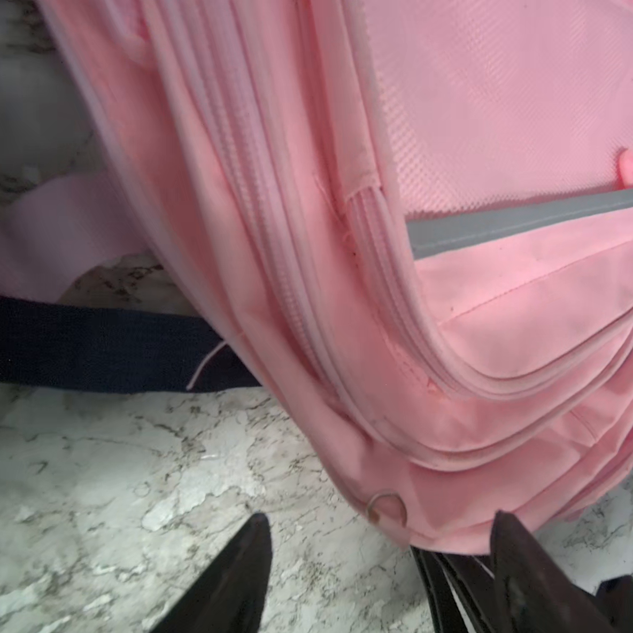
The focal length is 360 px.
If the camera were level and pointing due south, would the grey reflective strip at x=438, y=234 be toward the east or west?
=> west
Which direction, right or left, would you tug the pink fabric at x=466, y=372 to get it nearer the middle of the image?
=> left
Would the test x < width / 2 evaluate to true for the pink fabric at x=466, y=372?
=> no
